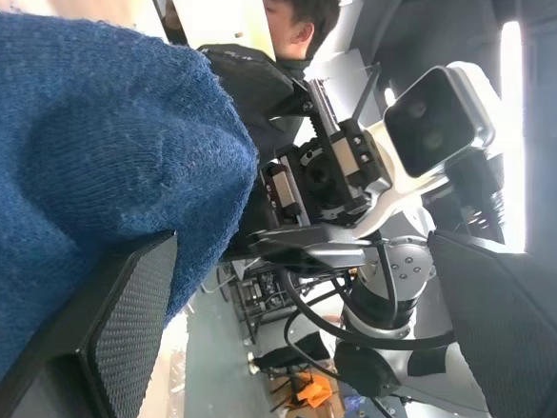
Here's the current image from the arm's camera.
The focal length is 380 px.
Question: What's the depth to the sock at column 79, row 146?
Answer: 79 mm

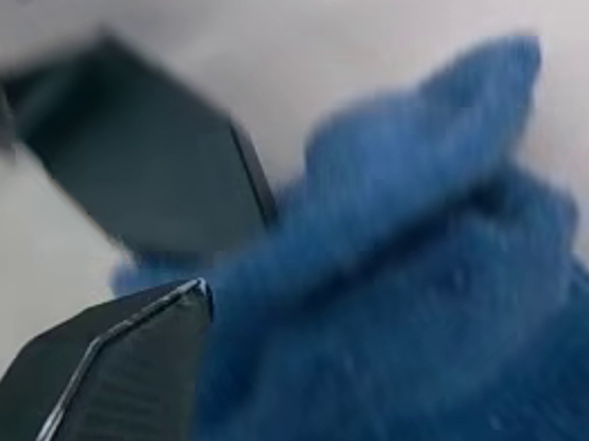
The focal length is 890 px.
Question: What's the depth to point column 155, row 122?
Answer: 178 mm

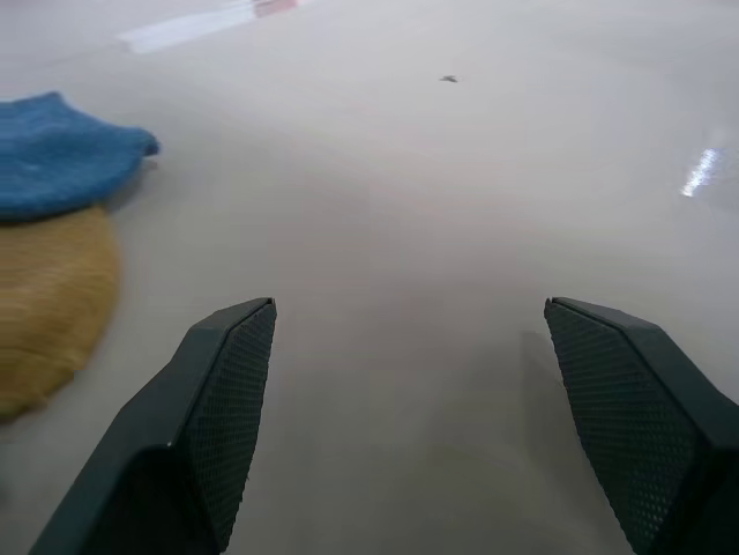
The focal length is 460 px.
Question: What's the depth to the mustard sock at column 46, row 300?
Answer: 114 mm

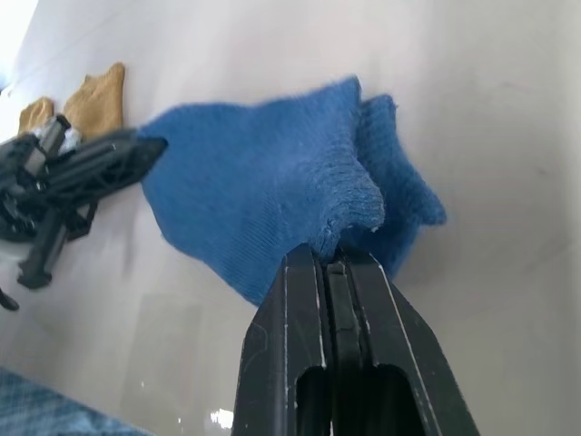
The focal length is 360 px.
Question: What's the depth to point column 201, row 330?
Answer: 196 mm

